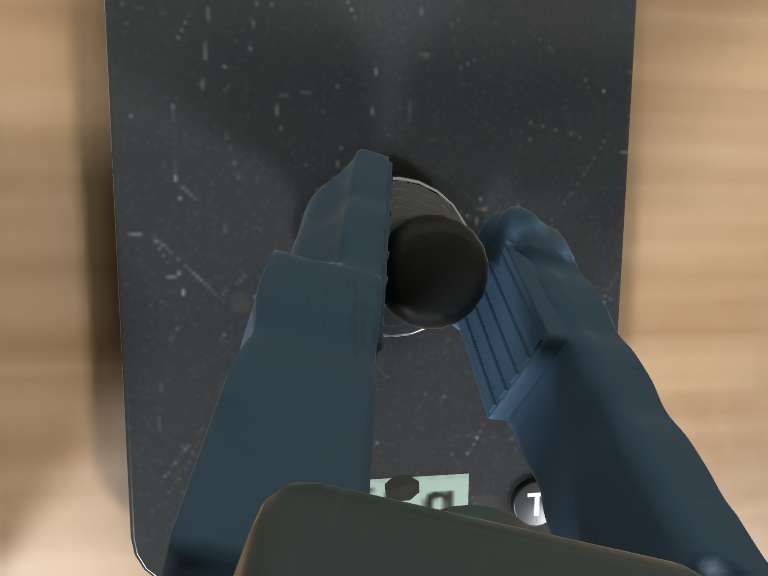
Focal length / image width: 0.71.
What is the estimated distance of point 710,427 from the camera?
0.23 metres

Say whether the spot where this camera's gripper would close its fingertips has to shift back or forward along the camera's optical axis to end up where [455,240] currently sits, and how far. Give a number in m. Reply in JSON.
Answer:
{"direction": "back", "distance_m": 0.031}

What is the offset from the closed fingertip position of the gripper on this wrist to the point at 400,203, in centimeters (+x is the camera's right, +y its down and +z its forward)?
(0.7, -0.6, 2.4)

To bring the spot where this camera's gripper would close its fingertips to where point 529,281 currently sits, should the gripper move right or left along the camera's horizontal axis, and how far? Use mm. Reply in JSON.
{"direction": "right", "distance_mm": 34}

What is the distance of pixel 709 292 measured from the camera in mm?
221

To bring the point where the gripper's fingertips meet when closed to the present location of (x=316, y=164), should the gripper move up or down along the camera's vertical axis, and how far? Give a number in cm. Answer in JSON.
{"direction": "up", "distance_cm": 1.9}

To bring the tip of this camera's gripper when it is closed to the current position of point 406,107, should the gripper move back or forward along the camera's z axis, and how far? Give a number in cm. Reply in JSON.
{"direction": "forward", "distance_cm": 2.8}

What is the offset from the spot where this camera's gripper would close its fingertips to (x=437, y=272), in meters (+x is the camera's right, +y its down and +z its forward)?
(0.013, 0.017, -0.031)

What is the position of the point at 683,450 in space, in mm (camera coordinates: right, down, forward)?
(50, 27, 92)

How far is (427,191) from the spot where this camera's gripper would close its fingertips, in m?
0.03

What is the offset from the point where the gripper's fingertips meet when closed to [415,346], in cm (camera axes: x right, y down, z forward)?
(1.3, 4.1, 3.8)

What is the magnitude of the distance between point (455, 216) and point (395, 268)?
0.07 metres

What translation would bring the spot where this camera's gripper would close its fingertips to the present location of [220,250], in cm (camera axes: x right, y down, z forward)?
(-5.0, 0.9, 2.5)

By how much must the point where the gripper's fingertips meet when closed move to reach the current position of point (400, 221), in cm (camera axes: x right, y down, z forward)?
(0.6, 0.6, -2.4)

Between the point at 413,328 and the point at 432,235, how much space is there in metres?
0.07

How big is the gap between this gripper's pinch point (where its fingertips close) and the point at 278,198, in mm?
42

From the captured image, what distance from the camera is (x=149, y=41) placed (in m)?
0.17

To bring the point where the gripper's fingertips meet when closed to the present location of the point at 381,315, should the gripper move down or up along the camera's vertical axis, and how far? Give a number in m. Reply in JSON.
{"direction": "down", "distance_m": 0.025}

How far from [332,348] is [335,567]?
0.172 feet

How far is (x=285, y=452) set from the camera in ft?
0.21
